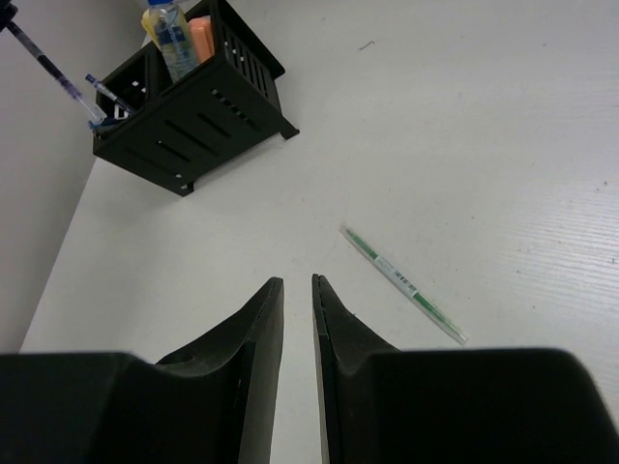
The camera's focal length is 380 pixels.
[request] How much space is there between your fingertips and the black container located at column 196, row 123, in centimetres?
[reply] 30.5 centimetres
[request] How much do the fingers need to go left or right to get in line with the green pen located at column 379, row 261, in centimetres?
[reply] 6.7 centimetres right
[request] Along the direction of approach, how far does the green pen located at column 379, row 261 lie ahead of the tips, in centimetres?
[reply] 12.3 centimetres
